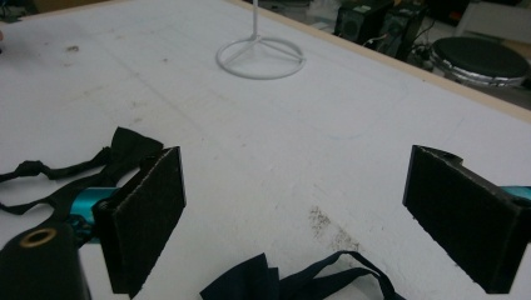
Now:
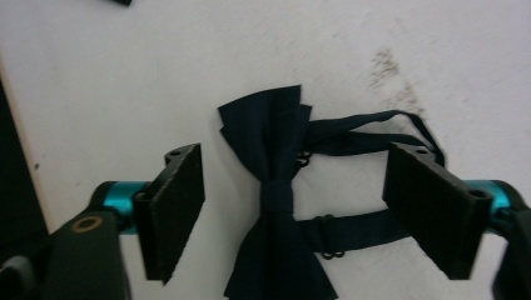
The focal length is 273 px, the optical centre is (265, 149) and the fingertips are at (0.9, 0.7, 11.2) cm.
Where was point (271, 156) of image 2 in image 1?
out of view
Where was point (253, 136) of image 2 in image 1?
out of view
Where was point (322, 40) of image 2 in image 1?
[268, 213]
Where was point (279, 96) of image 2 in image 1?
[251, 266]
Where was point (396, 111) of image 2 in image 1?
[340, 252]
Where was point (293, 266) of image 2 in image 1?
out of view
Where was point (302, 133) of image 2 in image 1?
[276, 292]
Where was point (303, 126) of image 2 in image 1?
[276, 287]
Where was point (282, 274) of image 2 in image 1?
out of view
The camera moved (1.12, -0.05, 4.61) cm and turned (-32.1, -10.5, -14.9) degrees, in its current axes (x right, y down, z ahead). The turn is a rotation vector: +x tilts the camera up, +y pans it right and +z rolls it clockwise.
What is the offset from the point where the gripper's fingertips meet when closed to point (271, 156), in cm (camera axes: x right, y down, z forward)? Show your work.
Same point in image 1: out of view, so can't triangulate
Depth by eye ≈ 14.5 cm
Right of the camera = (x - centre x) × depth / focal length = (271 - 265) × 14.5 / 273 = 0.3 cm
Down from the camera = (y - centre y) × depth / focal length = (156 - 149) × 14.5 / 273 = 0.4 cm
Offset = (right, down, depth) - fingertips = (0.3, 0.4, 14.5) - (0.9, 0.7, 11.2) = (-0.6, -0.3, 3.3) cm
Between the fingers? no
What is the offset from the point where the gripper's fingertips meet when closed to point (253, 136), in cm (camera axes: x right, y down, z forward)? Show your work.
Same point in image 1: out of view, so can't triangulate
Depth by eye ≈ 14.3 cm
Right of the camera = (x - centre x) × depth / focal length = (253 - 265) × 14.3 / 273 = -0.6 cm
Down from the camera = (y - centre y) × depth / focal length = (136 - 149) × 14.3 / 273 = -0.7 cm
Offset = (right, down, depth) - fingertips = (-0.6, -0.7, 14.3) - (0.9, 0.7, 11.2) = (-1.5, -1.4, 3.1) cm
Between the fingers? no
